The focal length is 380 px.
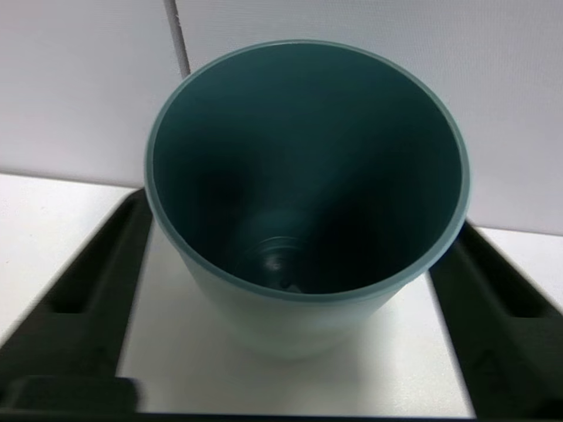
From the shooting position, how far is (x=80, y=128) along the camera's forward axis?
0.175 metres

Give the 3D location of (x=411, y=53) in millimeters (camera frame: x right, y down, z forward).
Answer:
(41, -50, 124)

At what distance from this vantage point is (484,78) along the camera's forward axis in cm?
13.0

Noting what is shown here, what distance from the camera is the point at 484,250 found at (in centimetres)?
9.3

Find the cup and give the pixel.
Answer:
(288,316)

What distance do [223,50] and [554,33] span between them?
9.9 centimetres

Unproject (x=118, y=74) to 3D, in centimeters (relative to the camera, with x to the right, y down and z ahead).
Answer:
(-6.4, -5.4, 14.5)

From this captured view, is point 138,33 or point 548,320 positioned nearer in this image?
point 548,320

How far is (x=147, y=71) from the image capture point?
14.2 cm

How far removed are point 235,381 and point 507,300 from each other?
0.387 ft

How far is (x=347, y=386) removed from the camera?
0.165 meters

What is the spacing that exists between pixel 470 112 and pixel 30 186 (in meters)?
0.223

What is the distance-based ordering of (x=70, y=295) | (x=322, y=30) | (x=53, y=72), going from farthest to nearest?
(x=53, y=72)
(x=322, y=30)
(x=70, y=295)

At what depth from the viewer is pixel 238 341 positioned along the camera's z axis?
17.1 centimetres

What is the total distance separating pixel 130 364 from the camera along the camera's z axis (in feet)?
0.540

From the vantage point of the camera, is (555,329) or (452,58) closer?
(555,329)

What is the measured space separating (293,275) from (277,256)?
10mm

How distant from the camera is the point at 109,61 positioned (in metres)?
0.139
